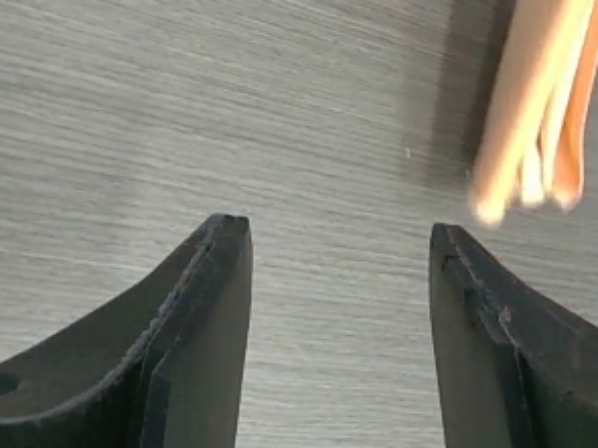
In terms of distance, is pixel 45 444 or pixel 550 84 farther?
pixel 550 84

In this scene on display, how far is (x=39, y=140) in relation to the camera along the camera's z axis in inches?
11.37

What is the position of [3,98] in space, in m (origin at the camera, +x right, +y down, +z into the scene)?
(-0.103, -0.044, 0.282)

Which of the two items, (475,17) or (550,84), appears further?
(475,17)

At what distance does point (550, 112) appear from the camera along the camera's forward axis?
1.101ft

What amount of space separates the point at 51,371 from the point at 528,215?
334mm

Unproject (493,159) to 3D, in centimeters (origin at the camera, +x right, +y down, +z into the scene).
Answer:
(8.5, -2.8, 34.2)

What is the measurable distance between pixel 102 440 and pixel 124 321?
0.037m

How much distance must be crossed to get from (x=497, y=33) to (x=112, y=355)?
0.325 meters

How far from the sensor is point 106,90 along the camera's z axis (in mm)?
297

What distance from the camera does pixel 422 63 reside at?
356 millimetres

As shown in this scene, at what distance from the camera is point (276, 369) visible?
335mm

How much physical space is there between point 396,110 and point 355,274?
7.5cm

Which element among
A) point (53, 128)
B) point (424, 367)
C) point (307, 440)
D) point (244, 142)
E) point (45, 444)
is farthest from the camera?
point (424, 367)

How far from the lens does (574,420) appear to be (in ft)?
0.204

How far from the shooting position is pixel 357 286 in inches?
13.75

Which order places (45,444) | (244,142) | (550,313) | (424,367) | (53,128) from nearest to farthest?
1. (45,444)
2. (550,313)
3. (53,128)
4. (244,142)
5. (424,367)

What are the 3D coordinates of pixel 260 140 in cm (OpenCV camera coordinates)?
(-1.5, -3.4, 32.5)

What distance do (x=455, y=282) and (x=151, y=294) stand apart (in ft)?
0.141

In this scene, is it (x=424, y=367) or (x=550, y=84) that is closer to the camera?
(x=550, y=84)

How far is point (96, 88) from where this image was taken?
0.296 meters

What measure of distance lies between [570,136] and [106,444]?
31.8cm

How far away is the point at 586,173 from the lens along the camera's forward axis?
0.404 m
